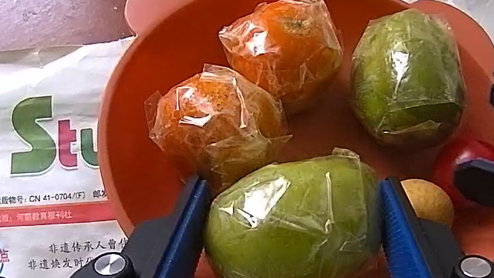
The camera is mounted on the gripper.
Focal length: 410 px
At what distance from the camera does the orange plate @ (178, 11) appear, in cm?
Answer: 14.6
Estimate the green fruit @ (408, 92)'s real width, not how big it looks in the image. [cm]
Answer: 4.0
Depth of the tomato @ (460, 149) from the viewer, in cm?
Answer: 13.8
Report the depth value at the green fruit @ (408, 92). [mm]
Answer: 132
